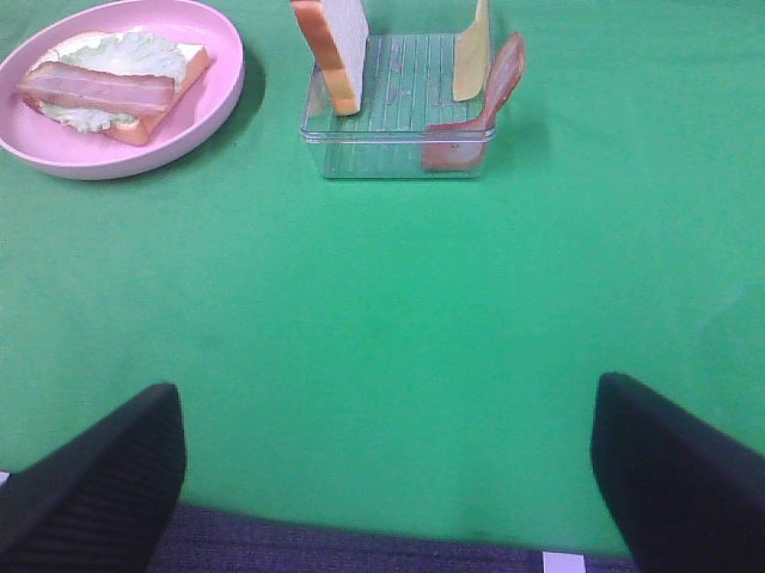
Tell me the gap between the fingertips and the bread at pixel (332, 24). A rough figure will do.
360 mm.
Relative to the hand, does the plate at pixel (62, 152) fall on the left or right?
The answer is left.
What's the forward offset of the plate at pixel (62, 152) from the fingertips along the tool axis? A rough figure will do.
Around 370 mm forward.
